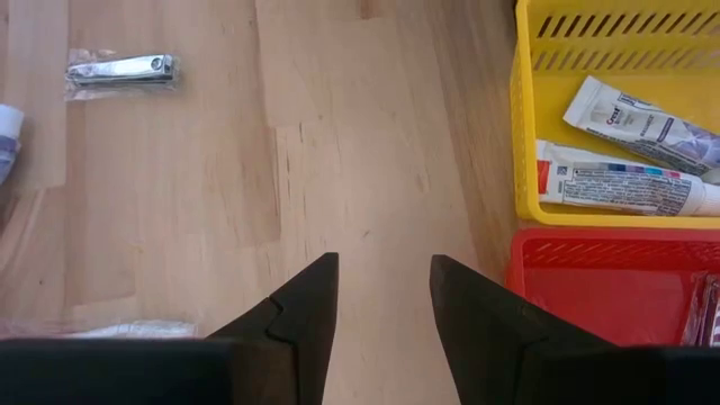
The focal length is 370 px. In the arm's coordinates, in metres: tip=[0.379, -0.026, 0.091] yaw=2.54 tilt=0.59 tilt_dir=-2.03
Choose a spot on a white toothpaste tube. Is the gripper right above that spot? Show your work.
White toothpaste tube: pixel (605, 111)
Spot straight below the gripper: (393, 276)
Gap right in the image ~ 0.123 m
Gap up in the image ~ 0.092 m
Image right, in the arm's axes = (cos(yaw), sin(yaw)) = (cos(2.54), sin(2.54)) = (-0.824, 0.566)
Image up, in the arm's axes = (-sin(yaw), cos(yaw)) = (-0.566, -0.824)
Move = gap right * image right + gap up * image up = 0.123 * (-0.824, 0.566) + 0.092 * (-0.566, -0.824) = (-0.153, -0.006) m
Target = tip + move = (0.379, -0.026) + (-0.153, -0.006) = (0.226, -0.032) m
Length of the move = sqrt((-0.153)**2 + (-0.006)**2) = 0.153 m
Lined up (within 0.02 m)? 0.153 >= 0.02, so no
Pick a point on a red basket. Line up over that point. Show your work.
Red basket: pixel (609, 277)
Spot straight below the gripper: (393, 276)
Gap right in the image ~ 0.116 m
Gap up in the image ~ -0.001 m
Image right, in the arm's axes = (cos(yaw), sin(yaw)) = (cos(2.54), sin(2.54)) = (-0.824, 0.566)
Image up, in the arm's axes = (-sin(yaw), cos(yaw)) = (-0.566, -0.824)
Move = gap right * image right + gap up * image up = 0.116 * (-0.824, 0.566) + (-0.001) * (-0.566, -0.824) = (-0.095, 0.066) m
Target = tip + move = (0.379, -0.026) + (-0.095, 0.066) = (0.284, 0.040) m
Length of the move = sqrt((-0.095)**2 + 0.066**2) = 0.116 m
Lined up before the move (within 0.02 m)? 0.116 >= 0.02, so no
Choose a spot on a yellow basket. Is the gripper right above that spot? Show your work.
Yellow basket: pixel (641, 43)
Spot straight below the gripper: (393, 276)
Gap right in the image ~ 0.136 m
Gap up in the image ~ 0.123 m
Image right, in the arm's axes = (cos(yaw), sin(yaw)) = (cos(2.54), sin(2.54)) = (-0.824, 0.566)
Image up, in the arm's axes = (-sin(yaw), cos(yaw)) = (-0.566, -0.824)
Move = gap right * image right + gap up * image up = 0.136 * (-0.824, 0.566) + 0.123 * (-0.566, -0.824) = (-0.182, -0.024) m
Target = tip + move = (0.379, -0.026) + (-0.182, -0.024) = (0.197, -0.050) m
Length of the move = sqrt((-0.182)**2 + (-0.024)**2) = 0.184 m
Lined up (within 0.02 m)? 0.184 >= 0.02, so no
